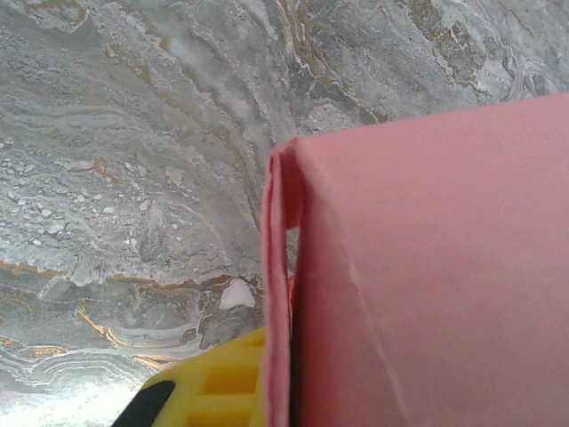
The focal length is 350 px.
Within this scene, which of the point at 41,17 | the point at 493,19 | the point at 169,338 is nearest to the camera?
the point at 41,17

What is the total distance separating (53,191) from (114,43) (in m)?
0.073

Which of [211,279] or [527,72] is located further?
[527,72]

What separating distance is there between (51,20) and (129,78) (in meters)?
0.036

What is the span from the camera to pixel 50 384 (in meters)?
0.157

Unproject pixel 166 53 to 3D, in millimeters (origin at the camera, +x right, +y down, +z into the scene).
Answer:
(-60, -79, 170)

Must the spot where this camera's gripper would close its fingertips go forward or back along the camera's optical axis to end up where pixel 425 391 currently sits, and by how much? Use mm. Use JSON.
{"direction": "back", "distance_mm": 35}

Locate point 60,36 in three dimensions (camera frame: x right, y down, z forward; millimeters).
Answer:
(-98, -76, 148)

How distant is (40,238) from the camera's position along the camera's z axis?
0.495 ft

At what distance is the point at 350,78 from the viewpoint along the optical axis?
229mm

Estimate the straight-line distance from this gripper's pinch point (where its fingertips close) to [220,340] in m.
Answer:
0.119

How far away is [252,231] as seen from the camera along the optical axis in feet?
0.665

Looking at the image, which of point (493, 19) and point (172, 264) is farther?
point (493, 19)

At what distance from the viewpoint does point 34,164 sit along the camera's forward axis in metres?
0.147

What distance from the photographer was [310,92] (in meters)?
0.214

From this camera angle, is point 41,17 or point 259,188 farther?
point 259,188

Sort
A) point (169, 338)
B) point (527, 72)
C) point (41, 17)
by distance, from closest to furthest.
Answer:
1. point (41, 17)
2. point (169, 338)
3. point (527, 72)

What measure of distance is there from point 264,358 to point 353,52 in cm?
21.3

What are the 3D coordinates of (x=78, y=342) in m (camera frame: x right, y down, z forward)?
(-0.099, 0.060, 0.162)

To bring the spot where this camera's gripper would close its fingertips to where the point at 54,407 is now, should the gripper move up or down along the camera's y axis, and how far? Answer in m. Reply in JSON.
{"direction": "down", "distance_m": 0.054}

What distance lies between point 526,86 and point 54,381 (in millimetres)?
434

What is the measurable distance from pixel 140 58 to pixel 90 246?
92 mm

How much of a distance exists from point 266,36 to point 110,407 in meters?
0.212

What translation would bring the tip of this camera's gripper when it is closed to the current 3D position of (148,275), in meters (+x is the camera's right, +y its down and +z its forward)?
(-0.072, -0.004, 0.082)

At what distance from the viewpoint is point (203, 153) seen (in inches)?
7.24

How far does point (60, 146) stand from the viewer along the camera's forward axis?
0.498 feet

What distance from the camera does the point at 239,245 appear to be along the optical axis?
0.199 metres
